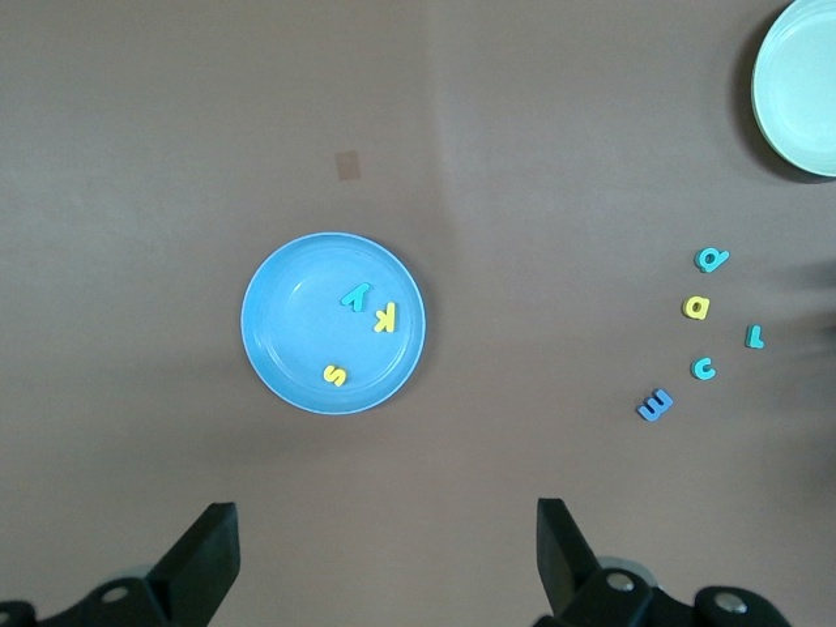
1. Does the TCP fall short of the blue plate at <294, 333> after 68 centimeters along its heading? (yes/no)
no
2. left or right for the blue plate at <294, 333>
left
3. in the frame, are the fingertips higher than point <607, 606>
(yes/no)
yes
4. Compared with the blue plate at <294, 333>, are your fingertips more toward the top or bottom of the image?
bottom
